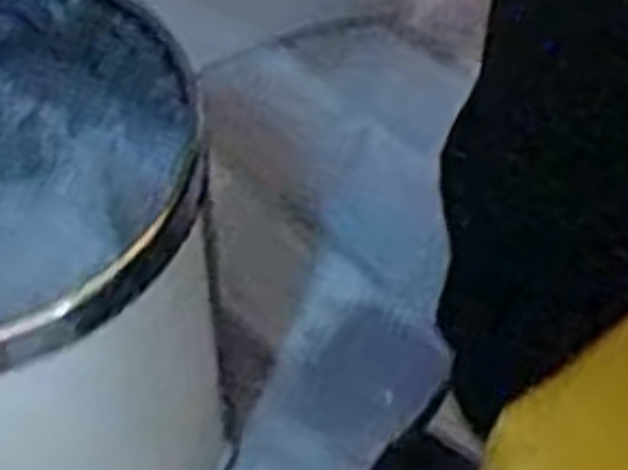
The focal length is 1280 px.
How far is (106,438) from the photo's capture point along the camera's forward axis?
29.57 inches

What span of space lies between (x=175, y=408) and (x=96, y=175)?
0.207m

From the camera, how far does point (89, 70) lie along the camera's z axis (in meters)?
0.606

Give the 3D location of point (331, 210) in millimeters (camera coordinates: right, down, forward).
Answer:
(11, -17, 863)

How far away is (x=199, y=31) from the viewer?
90.3 cm

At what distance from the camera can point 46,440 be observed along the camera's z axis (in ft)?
2.470

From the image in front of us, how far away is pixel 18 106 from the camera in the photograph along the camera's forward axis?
1.966 feet

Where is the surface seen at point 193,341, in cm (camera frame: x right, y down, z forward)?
(-7.3, 6.4, 76.8)

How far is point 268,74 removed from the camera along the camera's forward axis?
3.061 feet

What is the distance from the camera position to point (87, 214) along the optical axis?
58.8 centimetres

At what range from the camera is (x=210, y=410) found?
2.454ft

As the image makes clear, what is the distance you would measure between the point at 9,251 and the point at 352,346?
0.288 meters

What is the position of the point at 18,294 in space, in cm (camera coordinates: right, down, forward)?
(-13.1, 2.6, 56.8)

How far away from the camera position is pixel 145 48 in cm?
61.2
